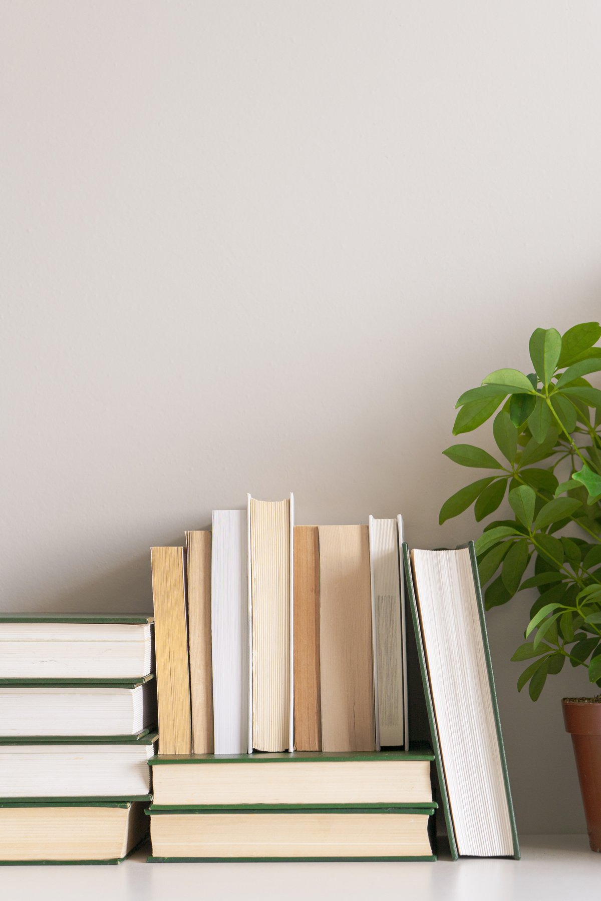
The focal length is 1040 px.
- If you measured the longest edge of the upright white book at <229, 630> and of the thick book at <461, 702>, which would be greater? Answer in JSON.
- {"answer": "thick book"}
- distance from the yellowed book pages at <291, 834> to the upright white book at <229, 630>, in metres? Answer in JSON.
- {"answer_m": 0.141}
